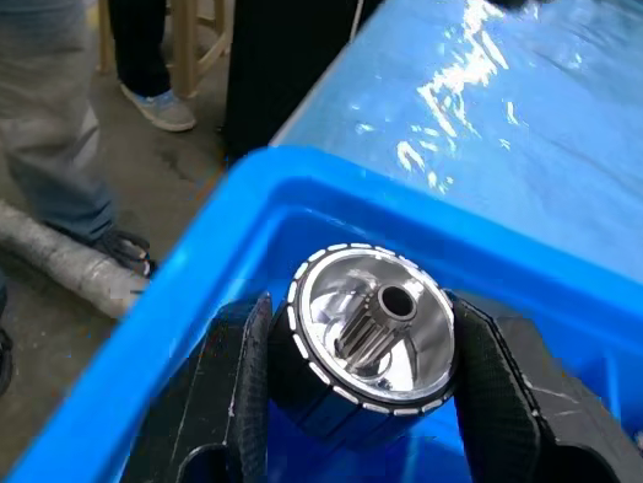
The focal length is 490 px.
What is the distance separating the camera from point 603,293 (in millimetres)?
131

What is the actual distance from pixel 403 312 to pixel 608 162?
269 mm

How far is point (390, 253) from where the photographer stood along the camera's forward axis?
0.096m

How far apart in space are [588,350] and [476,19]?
1.129ft

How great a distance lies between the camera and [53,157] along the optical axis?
79.4 cm

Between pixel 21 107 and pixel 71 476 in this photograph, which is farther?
pixel 21 107

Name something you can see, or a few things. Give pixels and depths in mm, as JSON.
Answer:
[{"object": "metal roller", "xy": [368, 341], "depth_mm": 83}]

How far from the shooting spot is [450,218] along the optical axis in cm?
13.5

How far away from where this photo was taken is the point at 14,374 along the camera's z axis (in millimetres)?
839

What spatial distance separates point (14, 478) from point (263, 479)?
0.043 m

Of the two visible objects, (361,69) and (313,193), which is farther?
(361,69)

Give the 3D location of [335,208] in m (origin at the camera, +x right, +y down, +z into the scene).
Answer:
(0.004, -0.009, 0.134)

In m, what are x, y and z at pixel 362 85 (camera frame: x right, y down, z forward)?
(0.023, -0.089, 0.287)

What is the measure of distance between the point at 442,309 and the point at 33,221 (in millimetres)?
1061

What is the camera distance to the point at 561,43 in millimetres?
416

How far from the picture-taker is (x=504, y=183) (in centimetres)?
25.4

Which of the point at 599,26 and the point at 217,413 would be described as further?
the point at 599,26

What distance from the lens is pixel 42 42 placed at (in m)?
0.631
